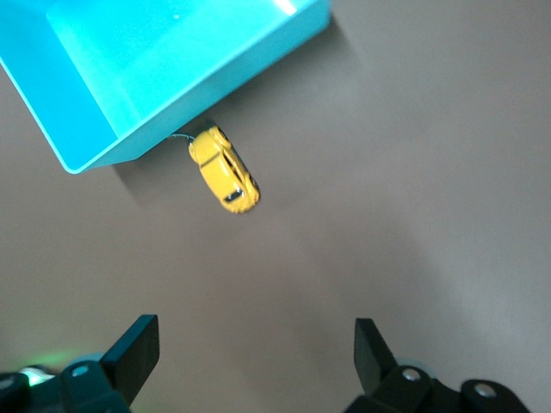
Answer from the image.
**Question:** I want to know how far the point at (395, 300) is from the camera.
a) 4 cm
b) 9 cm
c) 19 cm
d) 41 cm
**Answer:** d

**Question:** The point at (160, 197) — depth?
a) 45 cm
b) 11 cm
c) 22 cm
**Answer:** a

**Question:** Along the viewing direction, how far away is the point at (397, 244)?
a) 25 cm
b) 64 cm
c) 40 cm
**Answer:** c

